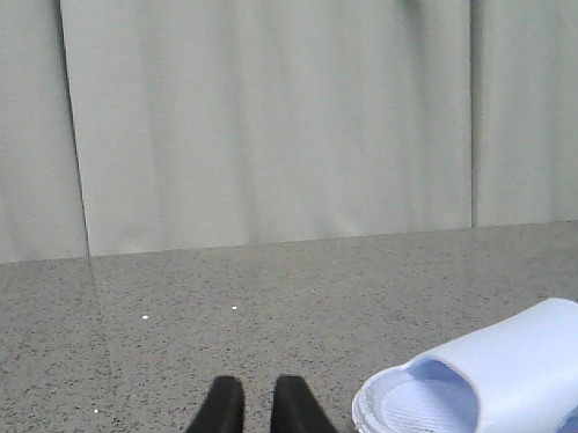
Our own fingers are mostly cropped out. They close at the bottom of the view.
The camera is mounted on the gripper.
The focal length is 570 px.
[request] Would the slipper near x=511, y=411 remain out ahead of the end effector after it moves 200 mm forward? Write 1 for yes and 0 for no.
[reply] 0
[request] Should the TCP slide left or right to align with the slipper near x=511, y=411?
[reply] right
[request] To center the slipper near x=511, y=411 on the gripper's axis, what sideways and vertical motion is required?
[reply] 105 mm right, then 71 mm down
